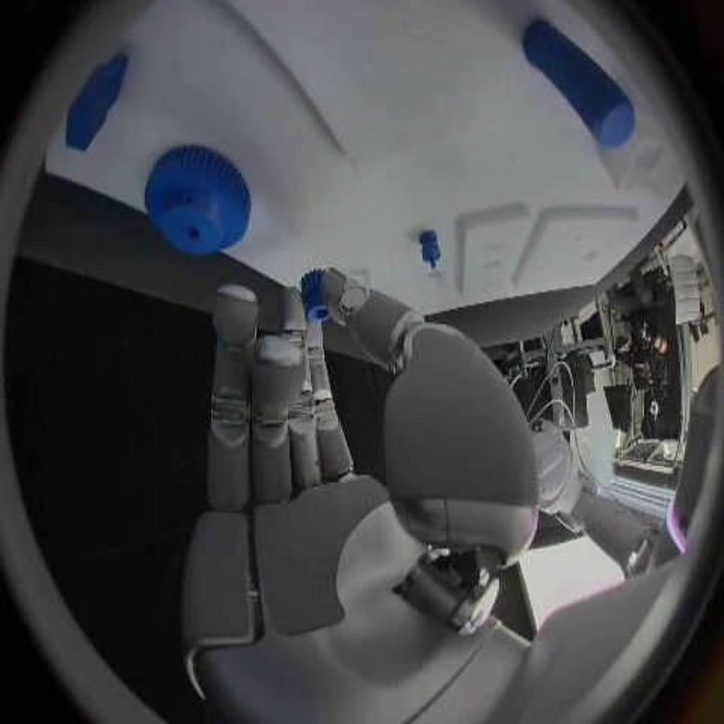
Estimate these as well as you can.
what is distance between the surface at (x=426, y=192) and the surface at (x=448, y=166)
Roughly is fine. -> Approx. 2 centimetres.
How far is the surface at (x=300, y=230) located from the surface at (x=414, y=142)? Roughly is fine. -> Approx. 8 centimetres.
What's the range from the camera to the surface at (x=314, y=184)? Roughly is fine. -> Approx. 9 centimetres.
